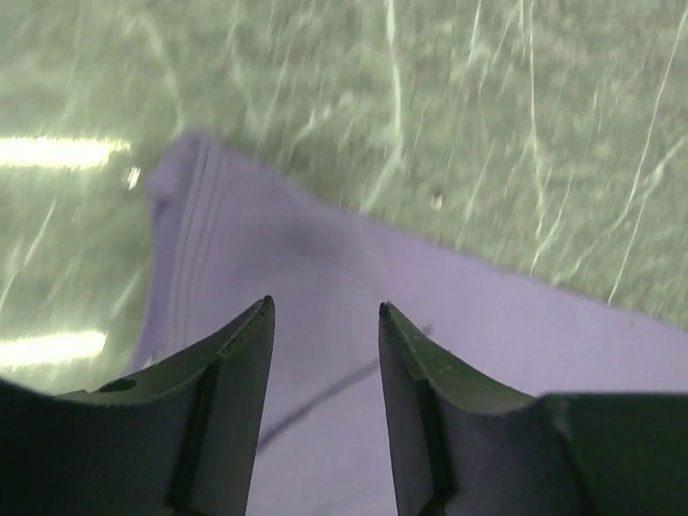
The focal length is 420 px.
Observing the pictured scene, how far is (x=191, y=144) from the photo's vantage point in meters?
0.205

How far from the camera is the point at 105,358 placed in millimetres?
207

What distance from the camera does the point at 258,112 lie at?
0.705ft

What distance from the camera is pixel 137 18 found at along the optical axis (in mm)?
186

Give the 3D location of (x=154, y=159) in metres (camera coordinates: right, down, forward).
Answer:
(-0.090, -0.048, 0.199)

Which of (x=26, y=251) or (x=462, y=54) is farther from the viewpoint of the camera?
(x=462, y=54)

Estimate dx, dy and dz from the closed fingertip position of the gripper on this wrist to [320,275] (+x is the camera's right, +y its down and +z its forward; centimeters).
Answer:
(-0.7, -0.9, 9.7)

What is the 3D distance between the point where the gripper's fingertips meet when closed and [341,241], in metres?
0.103

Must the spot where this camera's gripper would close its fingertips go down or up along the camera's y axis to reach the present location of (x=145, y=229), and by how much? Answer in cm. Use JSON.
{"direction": "up", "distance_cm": 3.3}

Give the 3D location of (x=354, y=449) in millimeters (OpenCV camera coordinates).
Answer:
(8, 127, 281)

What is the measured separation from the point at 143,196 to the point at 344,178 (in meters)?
0.106

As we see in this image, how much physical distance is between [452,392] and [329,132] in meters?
0.187

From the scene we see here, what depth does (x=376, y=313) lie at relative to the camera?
10.50 inches

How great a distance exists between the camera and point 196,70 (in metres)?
0.199

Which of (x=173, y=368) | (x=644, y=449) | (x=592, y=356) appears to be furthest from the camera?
(x=592, y=356)

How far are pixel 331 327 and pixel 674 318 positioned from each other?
376 mm

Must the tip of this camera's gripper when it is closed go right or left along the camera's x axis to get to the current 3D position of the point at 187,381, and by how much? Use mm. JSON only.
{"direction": "left", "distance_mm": 23}

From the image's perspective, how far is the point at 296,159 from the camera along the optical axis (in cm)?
22.8

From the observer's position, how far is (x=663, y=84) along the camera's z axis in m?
0.341

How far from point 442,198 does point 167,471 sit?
0.785ft

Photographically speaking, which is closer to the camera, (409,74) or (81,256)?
(81,256)

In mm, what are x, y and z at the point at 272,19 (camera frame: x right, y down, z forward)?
(-35, -121, 209)

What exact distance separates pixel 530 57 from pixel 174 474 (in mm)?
313

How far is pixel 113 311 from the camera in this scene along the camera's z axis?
20.5 centimetres

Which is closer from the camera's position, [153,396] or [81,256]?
[153,396]

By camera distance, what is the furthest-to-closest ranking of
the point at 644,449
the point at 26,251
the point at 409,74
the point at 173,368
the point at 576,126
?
the point at 576,126, the point at 409,74, the point at 26,251, the point at 173,368, the point at 644,449

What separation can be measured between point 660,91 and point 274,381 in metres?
0.379
